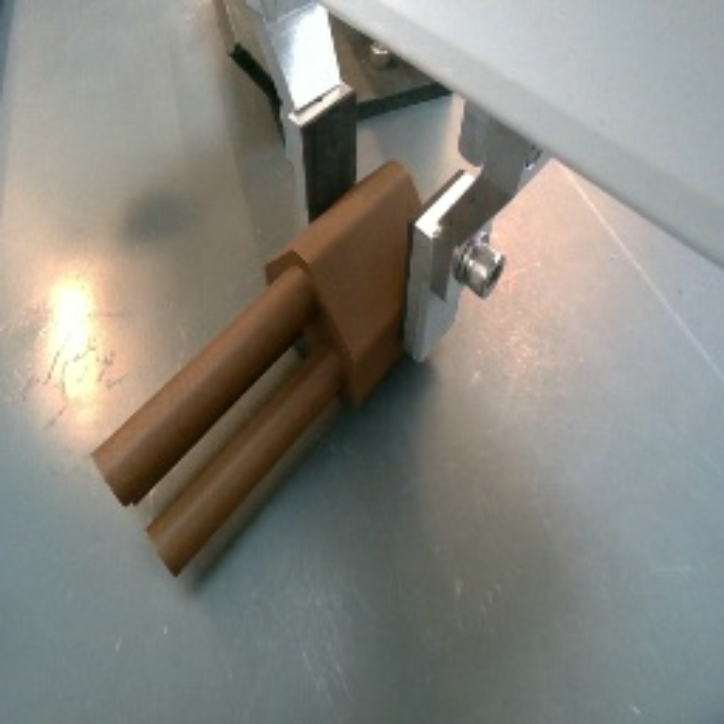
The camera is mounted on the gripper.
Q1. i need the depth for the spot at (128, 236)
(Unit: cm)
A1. 17.9 centimeters

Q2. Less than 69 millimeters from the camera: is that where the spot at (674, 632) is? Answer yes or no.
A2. no

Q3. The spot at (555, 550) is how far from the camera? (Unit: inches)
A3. 4.8 inches

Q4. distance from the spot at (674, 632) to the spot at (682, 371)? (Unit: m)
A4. 0.066 meters

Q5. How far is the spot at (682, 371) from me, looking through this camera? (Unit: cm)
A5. 14.6 centimeters

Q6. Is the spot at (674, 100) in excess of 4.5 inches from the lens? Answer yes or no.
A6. no

